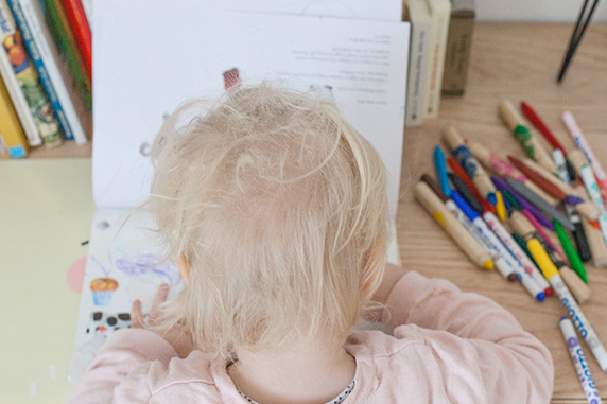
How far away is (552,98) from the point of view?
1.04m

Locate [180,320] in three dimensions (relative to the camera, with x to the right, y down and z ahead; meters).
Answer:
(-0.13, 0.13, 0.76)

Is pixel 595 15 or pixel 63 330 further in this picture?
pixel 595 15

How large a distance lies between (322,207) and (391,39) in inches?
14.9

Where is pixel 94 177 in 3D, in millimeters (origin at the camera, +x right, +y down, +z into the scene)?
(-265, -31, 884)

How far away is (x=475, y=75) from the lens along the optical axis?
1.07 m

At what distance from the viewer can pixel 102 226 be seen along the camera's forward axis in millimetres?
884

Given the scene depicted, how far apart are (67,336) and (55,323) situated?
24 millimetres

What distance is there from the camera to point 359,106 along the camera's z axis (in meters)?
0.86

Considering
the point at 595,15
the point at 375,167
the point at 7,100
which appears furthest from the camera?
the point at 595,15

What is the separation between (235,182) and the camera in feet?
1.69

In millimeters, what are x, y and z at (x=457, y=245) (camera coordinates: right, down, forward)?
(192, 54, 873)

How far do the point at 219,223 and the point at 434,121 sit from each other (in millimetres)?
570

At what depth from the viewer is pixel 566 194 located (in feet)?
2.95

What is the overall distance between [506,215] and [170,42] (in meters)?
0.47

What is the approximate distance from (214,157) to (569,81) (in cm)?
73

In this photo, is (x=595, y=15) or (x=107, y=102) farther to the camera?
(x=595, y=15)

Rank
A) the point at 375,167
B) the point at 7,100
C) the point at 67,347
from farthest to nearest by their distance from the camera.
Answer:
the point at 7,100 → the point at 67,347 → the point at 375,167

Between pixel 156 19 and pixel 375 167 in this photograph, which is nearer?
pixel 375 167

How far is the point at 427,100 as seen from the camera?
99 cm

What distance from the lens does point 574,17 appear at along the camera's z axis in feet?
3.80

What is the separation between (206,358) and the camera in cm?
66

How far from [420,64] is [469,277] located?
0.30 m
